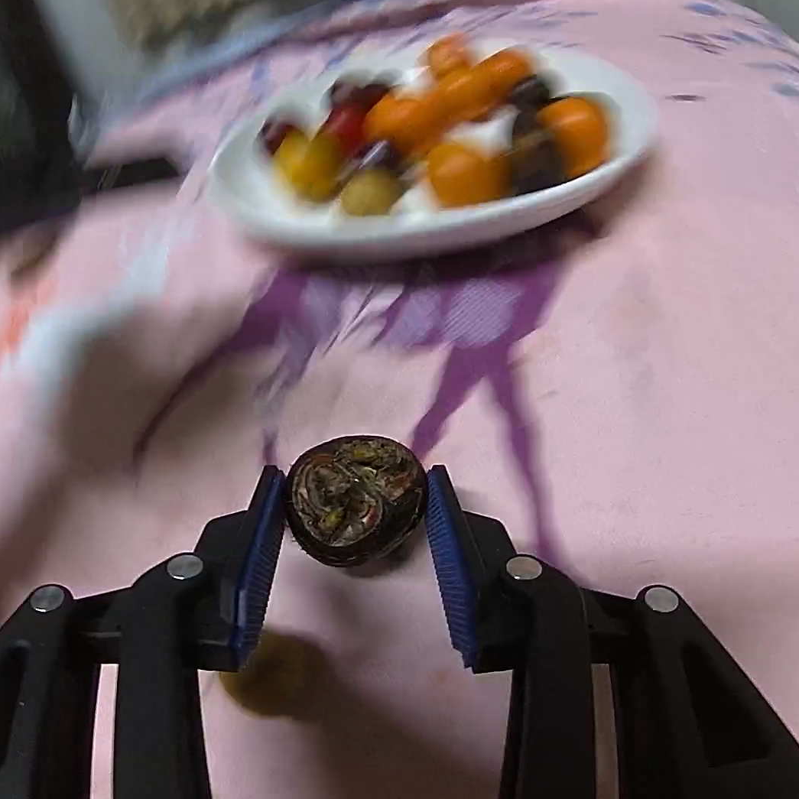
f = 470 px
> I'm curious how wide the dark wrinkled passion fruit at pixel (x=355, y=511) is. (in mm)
Roughly 37 mm.
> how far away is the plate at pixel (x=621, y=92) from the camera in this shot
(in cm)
21.0 cm or so.
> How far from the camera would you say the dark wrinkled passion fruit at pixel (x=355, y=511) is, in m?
About 0.110 m.
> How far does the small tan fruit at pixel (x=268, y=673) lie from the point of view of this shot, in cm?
The camera is 10.0 cm from the small tan fruit at pixel (x=268, y=673).
